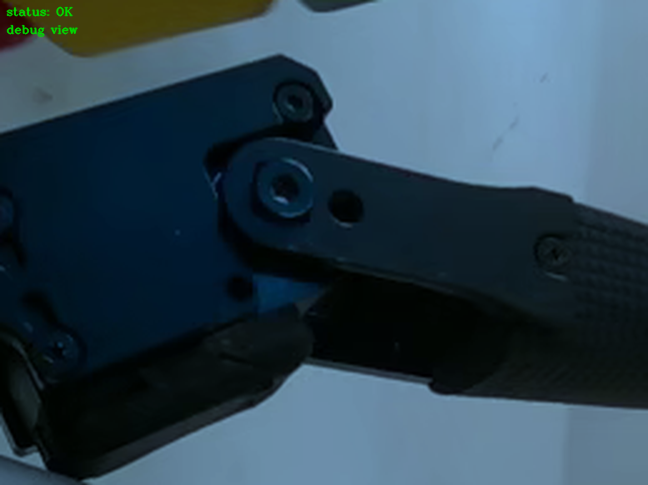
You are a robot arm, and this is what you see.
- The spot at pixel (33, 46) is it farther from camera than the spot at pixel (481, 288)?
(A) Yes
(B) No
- A
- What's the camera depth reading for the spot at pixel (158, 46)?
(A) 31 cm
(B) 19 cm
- A
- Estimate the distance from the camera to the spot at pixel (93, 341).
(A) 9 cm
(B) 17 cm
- A
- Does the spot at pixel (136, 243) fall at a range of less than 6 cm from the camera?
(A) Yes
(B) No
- B
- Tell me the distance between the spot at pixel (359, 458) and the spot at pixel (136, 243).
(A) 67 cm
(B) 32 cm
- B
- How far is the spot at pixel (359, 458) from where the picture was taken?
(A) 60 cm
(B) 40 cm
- B
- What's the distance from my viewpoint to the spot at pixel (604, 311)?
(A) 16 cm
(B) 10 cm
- B
